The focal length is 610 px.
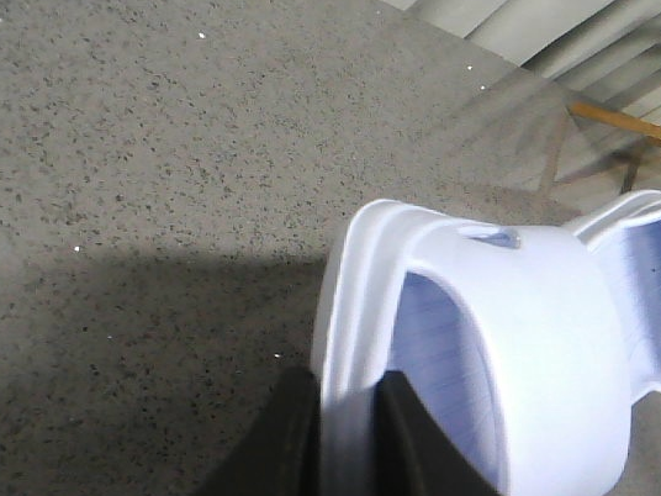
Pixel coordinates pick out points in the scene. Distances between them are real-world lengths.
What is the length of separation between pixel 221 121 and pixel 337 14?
21.6 cm

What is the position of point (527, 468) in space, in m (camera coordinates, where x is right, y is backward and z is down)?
(0.049, -0.151, 0.054)

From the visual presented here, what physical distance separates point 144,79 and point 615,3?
2.292ft

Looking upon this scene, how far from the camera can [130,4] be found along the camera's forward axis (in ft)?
1.100

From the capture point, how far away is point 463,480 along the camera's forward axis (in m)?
0.078

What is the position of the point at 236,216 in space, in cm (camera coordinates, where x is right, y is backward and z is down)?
(-5.0, -32.4, -1.7)

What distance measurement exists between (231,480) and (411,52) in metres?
0.568

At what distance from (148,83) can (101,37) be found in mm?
30

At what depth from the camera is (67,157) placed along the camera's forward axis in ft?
0.875

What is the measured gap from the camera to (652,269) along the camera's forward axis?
10.99 inches

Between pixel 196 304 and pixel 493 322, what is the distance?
16.6 centimetres

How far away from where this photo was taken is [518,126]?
730mm

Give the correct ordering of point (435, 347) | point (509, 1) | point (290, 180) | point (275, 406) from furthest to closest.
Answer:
1. point (509, 1)
2. point (290, 180)
3. point (435, 347)
4. point (275, 406)

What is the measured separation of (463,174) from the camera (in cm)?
55.9

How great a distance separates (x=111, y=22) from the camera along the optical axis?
1.049 feet

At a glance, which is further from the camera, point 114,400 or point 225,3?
point 225,3

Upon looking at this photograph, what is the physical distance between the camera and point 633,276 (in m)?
0.273

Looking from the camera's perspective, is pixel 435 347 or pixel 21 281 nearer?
pixel 435 347

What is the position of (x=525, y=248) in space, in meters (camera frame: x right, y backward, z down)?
(0.057, -0.175, 0.000)

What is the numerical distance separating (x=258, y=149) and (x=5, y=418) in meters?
0.203

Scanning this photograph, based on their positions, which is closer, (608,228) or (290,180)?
(608,228)

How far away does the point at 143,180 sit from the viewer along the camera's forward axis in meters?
0.291

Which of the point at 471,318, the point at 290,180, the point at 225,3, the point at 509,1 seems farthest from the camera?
the point at 509,1
